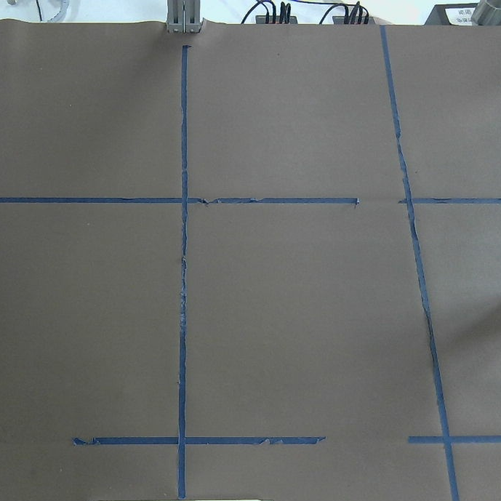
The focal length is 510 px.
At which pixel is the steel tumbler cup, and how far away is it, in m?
(485, 14), 1.078 m
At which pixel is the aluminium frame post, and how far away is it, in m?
(182, 16), 0.992 m
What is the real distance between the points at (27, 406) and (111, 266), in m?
0.254
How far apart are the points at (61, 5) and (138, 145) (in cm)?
50.7
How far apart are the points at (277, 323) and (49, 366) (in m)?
0.366
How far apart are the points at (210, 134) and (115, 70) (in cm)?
23.2
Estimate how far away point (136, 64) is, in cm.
99.9
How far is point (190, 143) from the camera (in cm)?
93.9
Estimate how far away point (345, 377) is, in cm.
79.0
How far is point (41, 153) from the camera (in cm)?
93.0
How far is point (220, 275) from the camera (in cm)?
85.2
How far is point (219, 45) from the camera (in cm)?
102.1
